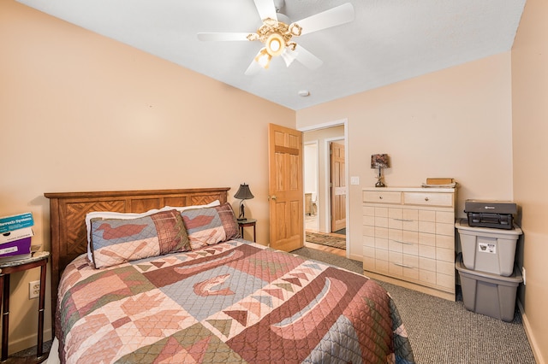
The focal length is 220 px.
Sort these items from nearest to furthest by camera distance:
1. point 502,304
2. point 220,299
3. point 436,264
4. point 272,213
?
1. point 220,299
2. point 502,304
3. point 436,264
4. point 272,213

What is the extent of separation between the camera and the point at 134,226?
1.70 m

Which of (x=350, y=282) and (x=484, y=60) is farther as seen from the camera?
(x=484, y=60)

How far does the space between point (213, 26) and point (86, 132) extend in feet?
4.57

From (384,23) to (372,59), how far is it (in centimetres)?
58

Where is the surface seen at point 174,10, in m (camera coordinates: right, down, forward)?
(-0.75, -1.29, 1.68)

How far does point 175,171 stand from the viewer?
2451 millimetres

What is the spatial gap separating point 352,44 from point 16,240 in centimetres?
300

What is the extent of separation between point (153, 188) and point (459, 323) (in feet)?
9.91

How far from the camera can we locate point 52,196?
5.51ft

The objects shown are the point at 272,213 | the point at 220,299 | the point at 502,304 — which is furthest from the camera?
the point at 272,213

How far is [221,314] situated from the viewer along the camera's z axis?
0.98 metres

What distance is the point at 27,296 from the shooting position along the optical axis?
1.65 metres

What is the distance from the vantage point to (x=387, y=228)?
2.59 meters

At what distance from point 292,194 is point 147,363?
3114 millimetres

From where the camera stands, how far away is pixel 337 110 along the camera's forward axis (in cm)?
349

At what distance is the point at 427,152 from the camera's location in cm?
270

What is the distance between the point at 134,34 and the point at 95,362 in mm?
2346

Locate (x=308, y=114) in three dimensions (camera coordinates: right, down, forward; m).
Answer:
(0.60, -1.18, 3.88)

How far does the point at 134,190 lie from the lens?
212 centimetres

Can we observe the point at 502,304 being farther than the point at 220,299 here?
Yes

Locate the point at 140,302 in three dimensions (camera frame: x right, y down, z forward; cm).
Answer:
(-64, 59, 108)

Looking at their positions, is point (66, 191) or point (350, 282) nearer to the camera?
point (350, 282)
